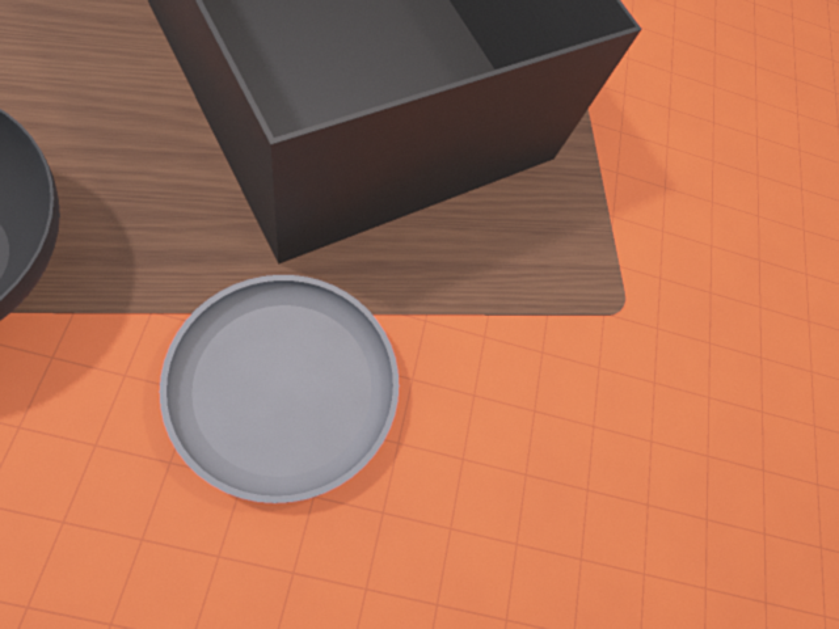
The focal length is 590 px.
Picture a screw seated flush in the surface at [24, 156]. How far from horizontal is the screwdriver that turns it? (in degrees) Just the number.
29

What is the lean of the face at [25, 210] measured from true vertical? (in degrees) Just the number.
52

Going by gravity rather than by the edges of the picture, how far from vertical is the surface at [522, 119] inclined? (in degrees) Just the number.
0

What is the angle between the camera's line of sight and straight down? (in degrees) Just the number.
23

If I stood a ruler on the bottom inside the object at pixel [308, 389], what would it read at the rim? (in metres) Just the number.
0.014

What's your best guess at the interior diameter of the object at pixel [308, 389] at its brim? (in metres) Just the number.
0.130

